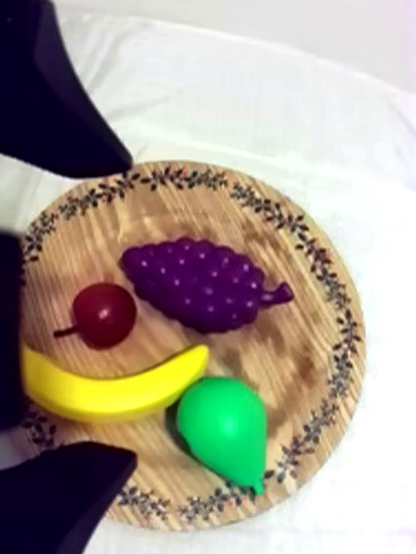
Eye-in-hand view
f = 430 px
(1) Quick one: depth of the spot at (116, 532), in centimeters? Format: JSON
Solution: {"value_cm": 29.0}
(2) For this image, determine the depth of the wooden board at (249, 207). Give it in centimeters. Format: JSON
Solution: {"value_cm": 40.3}
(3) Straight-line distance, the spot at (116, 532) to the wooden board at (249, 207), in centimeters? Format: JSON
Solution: {"value_cm": 31.2}
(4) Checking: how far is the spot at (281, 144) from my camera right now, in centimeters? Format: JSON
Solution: {"value_cm": 45.4}
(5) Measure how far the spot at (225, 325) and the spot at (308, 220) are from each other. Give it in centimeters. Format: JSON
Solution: {"value_cm": 14.7}
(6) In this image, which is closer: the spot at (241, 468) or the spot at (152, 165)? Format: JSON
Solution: {"value": "spot at (241, 468)"}
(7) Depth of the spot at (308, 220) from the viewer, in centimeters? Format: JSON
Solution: {"value_cm": 40.6}
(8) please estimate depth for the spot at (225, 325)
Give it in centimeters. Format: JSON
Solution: {"value_cm": 32.8}
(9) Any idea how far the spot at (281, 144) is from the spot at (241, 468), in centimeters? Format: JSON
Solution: {"value_cm": 33.6}
